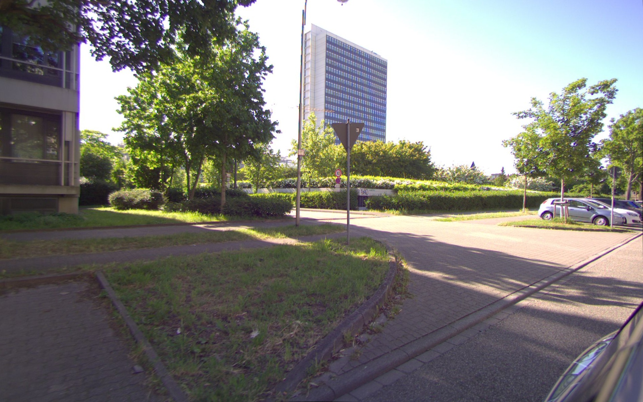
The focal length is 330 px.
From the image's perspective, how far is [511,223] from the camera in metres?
16.0

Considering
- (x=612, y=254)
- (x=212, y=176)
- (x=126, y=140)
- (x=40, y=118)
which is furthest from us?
(x=212, y=176)

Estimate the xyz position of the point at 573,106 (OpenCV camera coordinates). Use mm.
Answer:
(12964, -4430, 16793)

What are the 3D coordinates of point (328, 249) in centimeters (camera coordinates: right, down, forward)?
(26, 112, 748)

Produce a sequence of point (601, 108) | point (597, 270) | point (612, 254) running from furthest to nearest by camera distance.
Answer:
point (601, 108) → point (612, 254) → point (597, 270)

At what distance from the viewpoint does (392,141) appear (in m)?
45.7

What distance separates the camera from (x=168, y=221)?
37.6ft

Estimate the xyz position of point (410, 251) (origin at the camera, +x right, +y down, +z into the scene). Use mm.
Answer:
(2206, 1221, 7839)

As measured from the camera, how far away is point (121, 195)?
62.2 feet

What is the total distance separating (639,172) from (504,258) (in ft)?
121

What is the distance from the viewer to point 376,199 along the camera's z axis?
22136 millimetres

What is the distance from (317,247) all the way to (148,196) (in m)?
14.3

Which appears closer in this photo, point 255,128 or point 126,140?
point 255,128

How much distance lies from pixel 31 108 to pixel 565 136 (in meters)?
23.6

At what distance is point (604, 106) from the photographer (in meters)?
15.7

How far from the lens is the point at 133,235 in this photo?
854 centimetres

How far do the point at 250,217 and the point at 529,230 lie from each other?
1173 centimetres

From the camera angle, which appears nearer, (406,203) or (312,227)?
(312,227)

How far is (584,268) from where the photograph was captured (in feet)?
24.7

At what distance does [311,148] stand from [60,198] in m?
16.0

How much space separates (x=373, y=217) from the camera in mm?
17670

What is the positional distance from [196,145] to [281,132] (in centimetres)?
350

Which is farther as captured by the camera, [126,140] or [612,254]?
[126,140]
